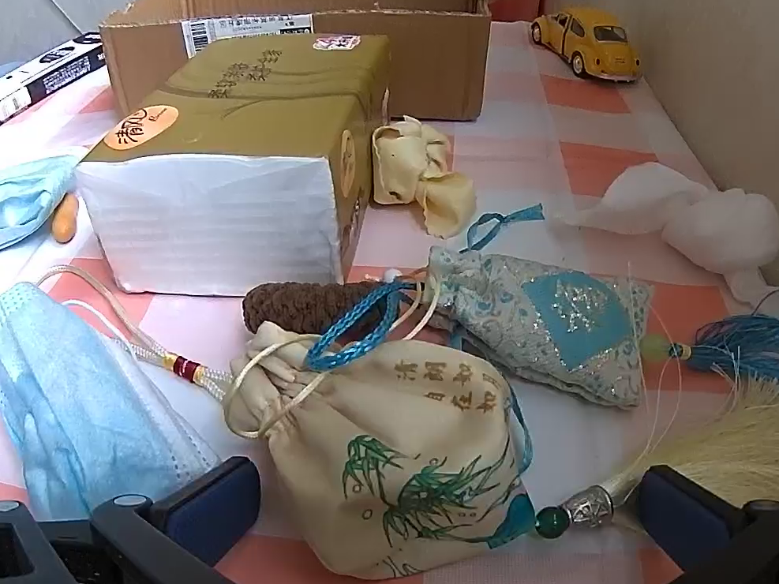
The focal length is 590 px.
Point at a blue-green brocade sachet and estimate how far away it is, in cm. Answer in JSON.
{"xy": [557, 327], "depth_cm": 17.2}
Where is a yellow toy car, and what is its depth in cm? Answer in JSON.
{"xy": [588, 38], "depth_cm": 37.2}
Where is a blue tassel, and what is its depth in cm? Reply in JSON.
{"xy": [768, 348], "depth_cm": 19.2}
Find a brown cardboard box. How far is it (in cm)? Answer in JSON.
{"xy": [447, 73], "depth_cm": 29.1}
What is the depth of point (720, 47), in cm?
27.8
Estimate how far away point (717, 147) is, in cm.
29.1
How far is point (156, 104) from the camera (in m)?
0.195
